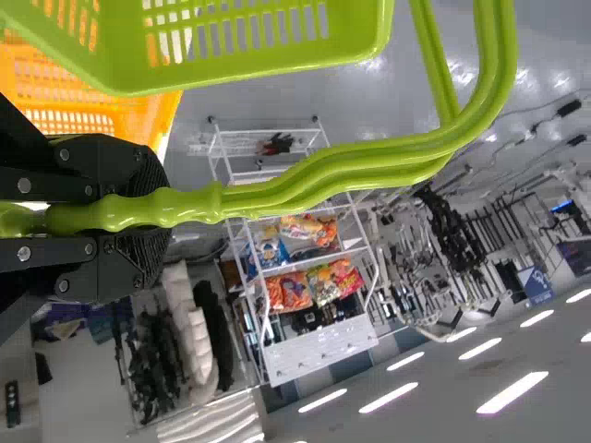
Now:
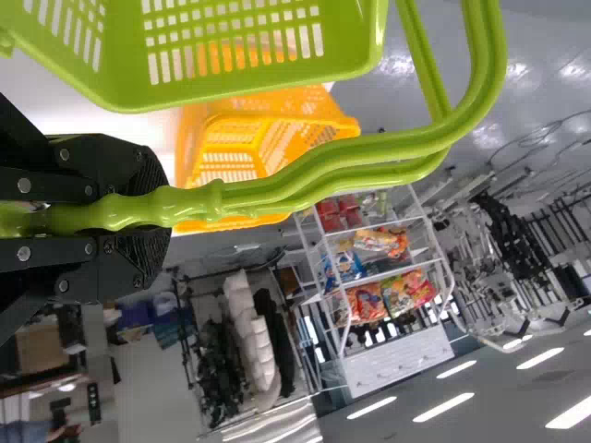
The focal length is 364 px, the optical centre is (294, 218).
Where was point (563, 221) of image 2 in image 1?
[504, 220]
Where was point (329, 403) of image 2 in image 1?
[280, 397]
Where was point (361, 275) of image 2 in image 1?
[286, 263]
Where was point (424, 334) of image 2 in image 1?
[350, 322]
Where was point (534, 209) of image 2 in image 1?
[477, 206]
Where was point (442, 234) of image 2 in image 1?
[387, 228]
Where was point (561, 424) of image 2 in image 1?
[490, 408]
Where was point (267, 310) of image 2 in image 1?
[207, 303]
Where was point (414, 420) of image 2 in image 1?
[360, 411]
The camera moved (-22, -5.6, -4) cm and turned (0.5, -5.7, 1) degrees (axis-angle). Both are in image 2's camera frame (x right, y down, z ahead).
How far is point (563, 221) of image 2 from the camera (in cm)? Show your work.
Match in image 1: (504, 220)
Lens distortion: small
Corrected for the turn = (504, 220) rotated by (-0.5, 5.7, -1) degrees = (555, 219)
Shift in x = 555 - 563 = -8 px, too small to triangulate
Depth by eye ≈ 662.1 cm
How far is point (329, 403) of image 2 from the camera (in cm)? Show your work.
Match in image 1: (280, 397)
Lens distortion: small
Corrected for the turn = (280, 397) rotated by (-0.5, 5.7, -1) degrees = (319, 401)
Shift in x = 319 - 329 = -10 px
Pixels from centre = 319 - 294 = 25 px
Depth = (focal length · move right - pixels from centre · move ahead) / shift = (364 · (-22) - 25 · (-4)) / (-10) = (-8008 - (-100)) / (-10) = -7908 / (-10) = 790.8 cm
